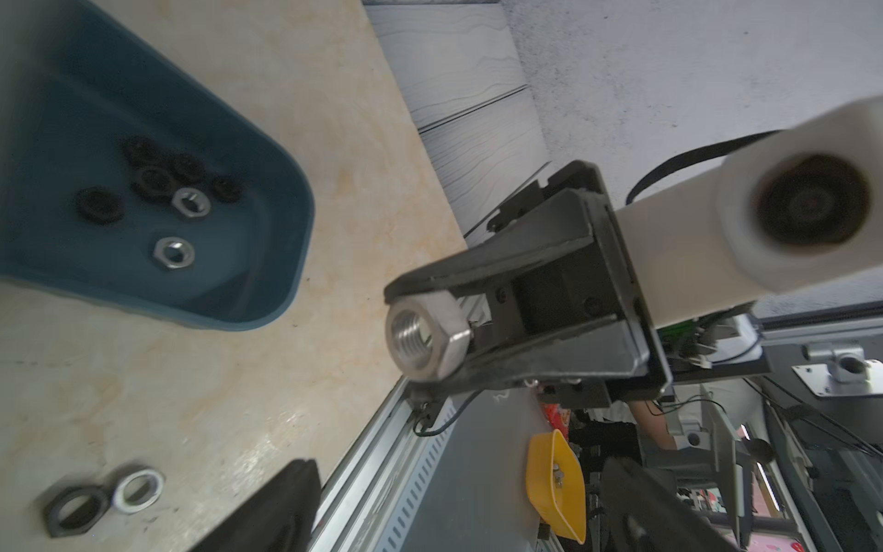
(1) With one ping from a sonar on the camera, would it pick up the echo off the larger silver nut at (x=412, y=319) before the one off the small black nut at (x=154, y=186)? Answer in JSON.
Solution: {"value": "yes"}
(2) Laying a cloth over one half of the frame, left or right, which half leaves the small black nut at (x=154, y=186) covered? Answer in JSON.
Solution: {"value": "left"}
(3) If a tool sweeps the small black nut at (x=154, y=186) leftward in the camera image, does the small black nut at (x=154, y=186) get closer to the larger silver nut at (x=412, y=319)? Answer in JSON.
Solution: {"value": "no"}
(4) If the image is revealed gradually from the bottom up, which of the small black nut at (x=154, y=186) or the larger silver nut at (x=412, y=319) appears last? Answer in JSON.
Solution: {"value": "the small black nut"}
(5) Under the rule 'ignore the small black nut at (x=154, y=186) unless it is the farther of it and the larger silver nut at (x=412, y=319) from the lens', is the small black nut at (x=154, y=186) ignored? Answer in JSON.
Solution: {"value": "no"}
